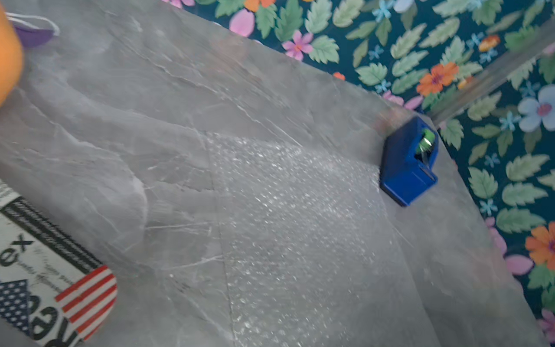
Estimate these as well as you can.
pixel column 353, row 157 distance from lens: 0.521 m
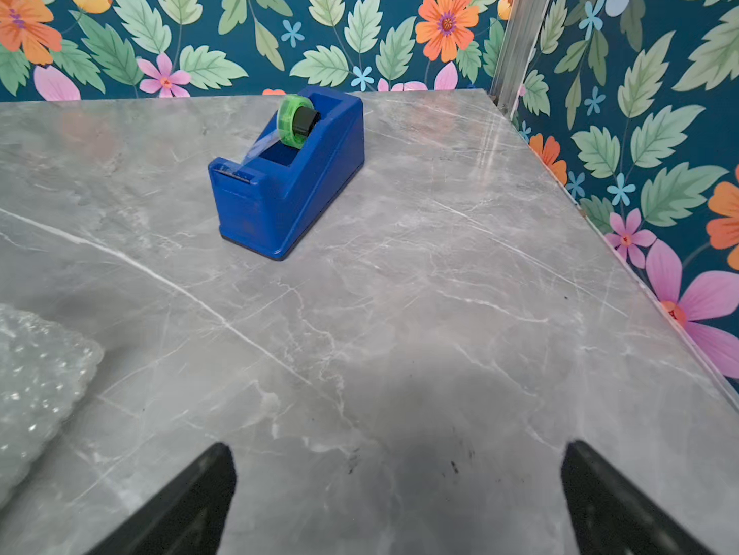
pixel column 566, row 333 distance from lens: 0.246 m
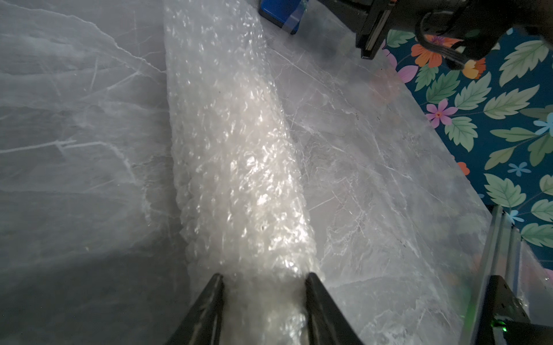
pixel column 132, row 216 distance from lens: 0.121 m
